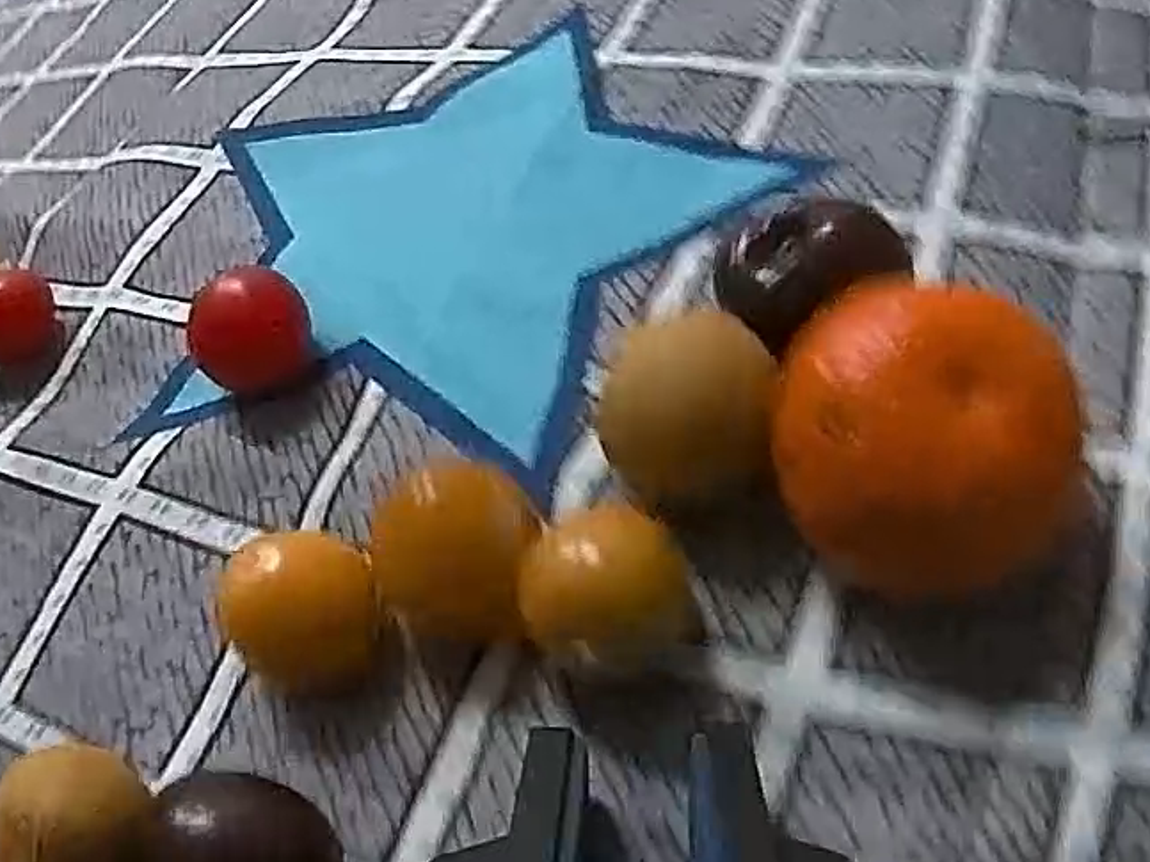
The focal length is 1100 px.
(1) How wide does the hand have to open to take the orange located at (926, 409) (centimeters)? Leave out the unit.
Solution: 3.7
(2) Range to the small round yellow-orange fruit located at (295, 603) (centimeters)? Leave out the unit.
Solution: 13.6
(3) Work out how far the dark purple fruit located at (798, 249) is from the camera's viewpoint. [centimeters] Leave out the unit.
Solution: 14.5
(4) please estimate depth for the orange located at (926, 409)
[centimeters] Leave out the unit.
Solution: 11.9
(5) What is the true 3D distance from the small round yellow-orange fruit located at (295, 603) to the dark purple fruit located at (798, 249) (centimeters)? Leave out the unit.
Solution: 8.2
